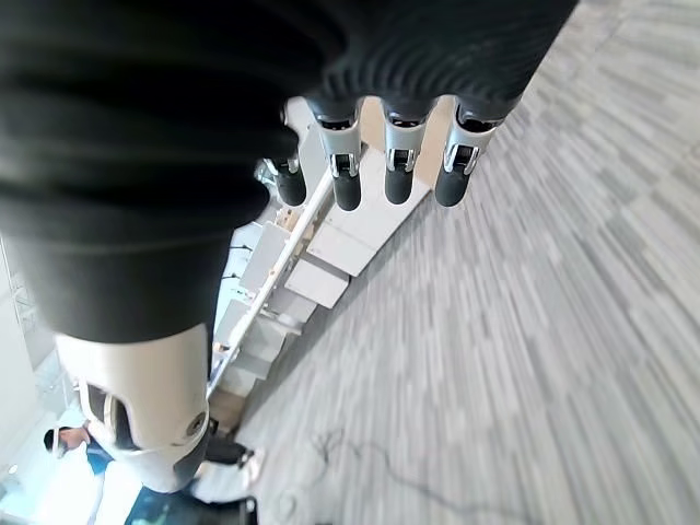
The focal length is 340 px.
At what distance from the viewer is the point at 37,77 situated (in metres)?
0.041

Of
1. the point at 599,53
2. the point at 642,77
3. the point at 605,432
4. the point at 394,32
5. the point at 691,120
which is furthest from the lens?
the point at 599,53

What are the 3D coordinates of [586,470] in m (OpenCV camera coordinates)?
(0.548, 0.416, 0.745)

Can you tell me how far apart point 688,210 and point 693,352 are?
352 millimetres

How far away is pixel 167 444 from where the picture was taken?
5.02 inches

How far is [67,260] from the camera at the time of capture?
0.053 metres

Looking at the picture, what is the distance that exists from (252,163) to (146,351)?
0.042 meters

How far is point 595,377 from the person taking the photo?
2.691 feet

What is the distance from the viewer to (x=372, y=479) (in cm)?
141.5

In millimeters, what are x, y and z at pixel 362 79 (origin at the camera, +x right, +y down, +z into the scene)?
(6, -42, 72)

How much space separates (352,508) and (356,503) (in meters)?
0.033

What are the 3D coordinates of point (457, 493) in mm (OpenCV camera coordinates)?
(360, 627, 1008)

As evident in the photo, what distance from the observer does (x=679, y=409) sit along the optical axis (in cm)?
65.5

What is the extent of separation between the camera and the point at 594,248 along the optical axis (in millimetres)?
979

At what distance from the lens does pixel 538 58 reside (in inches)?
2.96

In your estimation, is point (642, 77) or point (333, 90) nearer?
point (333, 90)

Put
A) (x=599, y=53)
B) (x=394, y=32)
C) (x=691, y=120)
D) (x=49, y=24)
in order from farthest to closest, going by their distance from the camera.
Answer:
(x=599, y=53), (x=691, y=120), (x=394, y=32), (x=49, y=24)

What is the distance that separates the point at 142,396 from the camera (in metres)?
0.079

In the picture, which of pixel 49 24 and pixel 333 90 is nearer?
pixel 49 24

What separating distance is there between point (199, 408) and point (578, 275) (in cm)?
114.5

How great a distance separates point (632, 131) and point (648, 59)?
298mm

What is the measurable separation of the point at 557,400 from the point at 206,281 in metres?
1.044

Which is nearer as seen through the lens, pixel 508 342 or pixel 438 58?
pixel 438 58
